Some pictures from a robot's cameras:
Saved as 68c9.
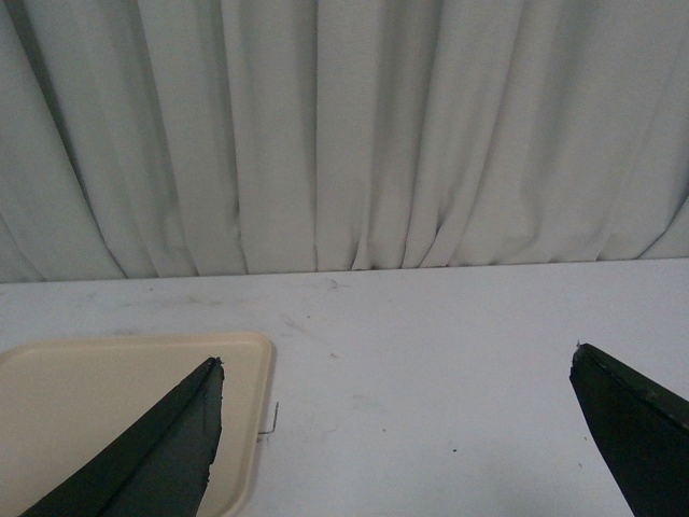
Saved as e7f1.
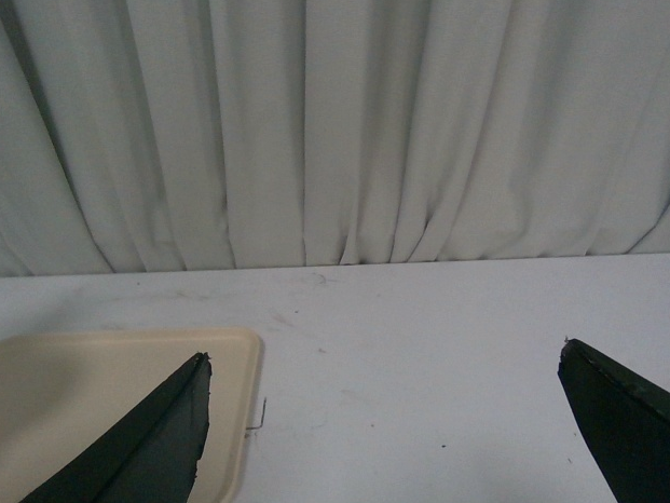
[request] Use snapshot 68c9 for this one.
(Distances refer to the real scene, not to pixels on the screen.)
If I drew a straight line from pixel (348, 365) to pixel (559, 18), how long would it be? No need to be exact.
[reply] 43 centimetres
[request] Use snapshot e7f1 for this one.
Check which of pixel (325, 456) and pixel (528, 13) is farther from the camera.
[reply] pixel (528, 13)
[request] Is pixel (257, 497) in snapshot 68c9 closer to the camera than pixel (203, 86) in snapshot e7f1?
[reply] yes
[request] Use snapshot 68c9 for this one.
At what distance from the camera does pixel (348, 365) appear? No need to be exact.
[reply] 47 centimetres
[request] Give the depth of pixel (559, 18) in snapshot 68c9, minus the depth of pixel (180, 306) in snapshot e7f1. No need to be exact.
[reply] -11 centimetres
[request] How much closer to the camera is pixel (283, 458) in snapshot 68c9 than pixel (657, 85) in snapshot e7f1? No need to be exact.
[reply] 12 centimetres
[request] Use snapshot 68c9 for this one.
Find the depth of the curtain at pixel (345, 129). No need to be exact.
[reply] 48 centimetres
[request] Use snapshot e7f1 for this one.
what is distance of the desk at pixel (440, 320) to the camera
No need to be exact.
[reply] 52 centimetres
